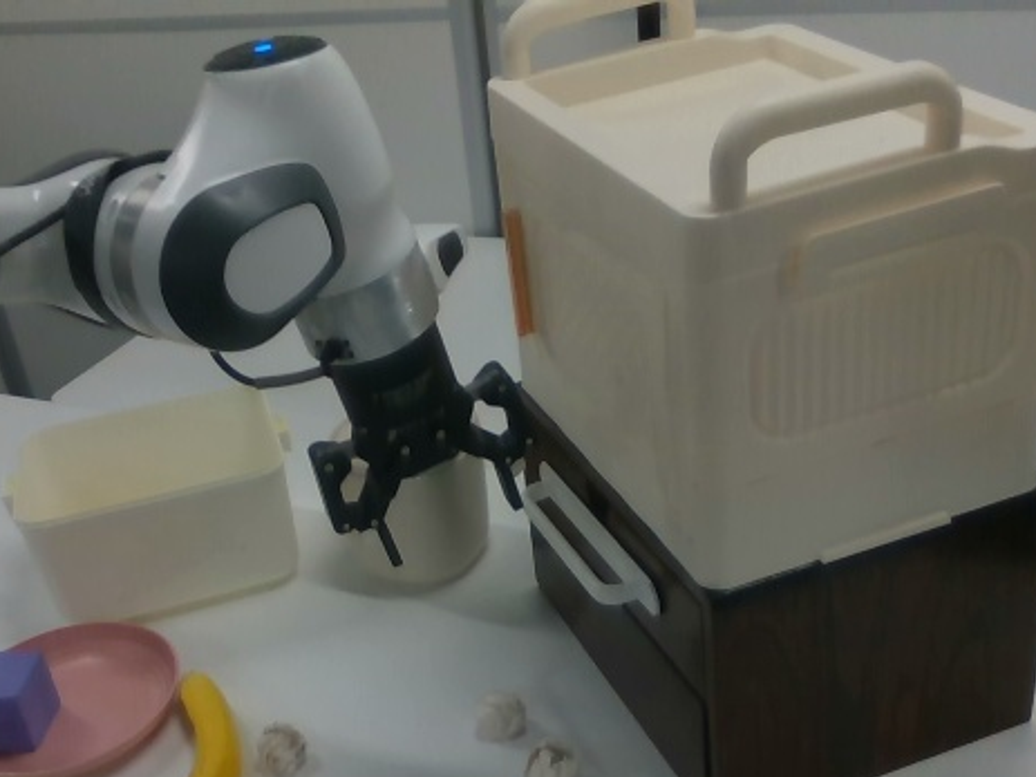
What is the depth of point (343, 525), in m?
0.895
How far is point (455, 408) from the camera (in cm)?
87.8
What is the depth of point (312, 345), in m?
0.819
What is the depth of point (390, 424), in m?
0.843
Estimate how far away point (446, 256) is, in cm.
84.8
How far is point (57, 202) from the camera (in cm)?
75.1
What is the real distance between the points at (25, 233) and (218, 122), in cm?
12.7
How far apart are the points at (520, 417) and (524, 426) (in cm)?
0.8
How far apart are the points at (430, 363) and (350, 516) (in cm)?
12.3
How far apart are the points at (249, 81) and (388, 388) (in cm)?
20.0
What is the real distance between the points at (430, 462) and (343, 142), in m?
0.232
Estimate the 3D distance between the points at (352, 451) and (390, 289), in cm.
13.0
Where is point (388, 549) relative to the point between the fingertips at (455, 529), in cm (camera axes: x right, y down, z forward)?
-4.5, 1.4, -2.3
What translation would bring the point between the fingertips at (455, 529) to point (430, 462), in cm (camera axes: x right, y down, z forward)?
-1.6, -4.4, -4.8
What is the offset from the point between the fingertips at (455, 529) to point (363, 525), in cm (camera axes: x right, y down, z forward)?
-6.1, -0.3, -3.5
